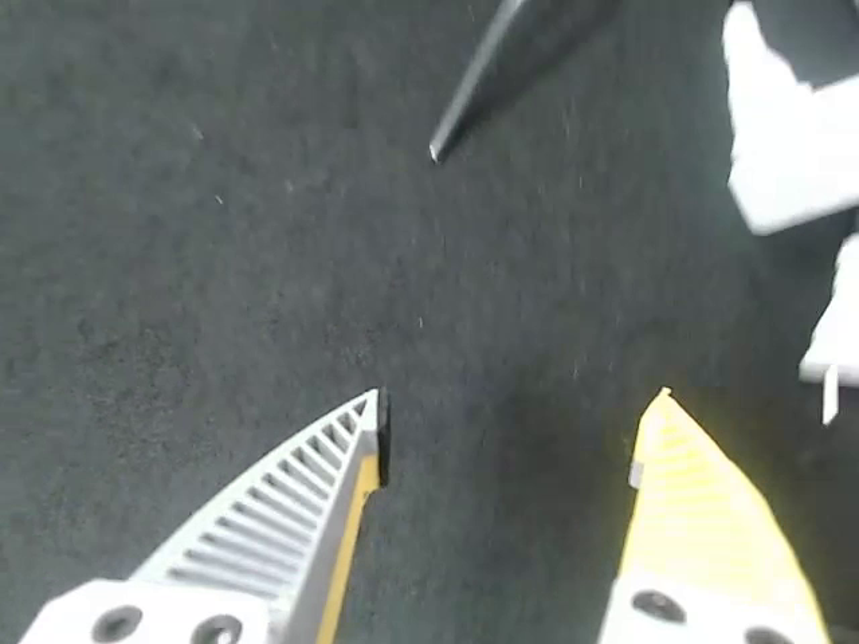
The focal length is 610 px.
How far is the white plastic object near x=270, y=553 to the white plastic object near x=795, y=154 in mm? Straight line: 155 mm.
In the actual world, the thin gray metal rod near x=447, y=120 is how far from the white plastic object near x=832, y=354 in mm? ~125 mm
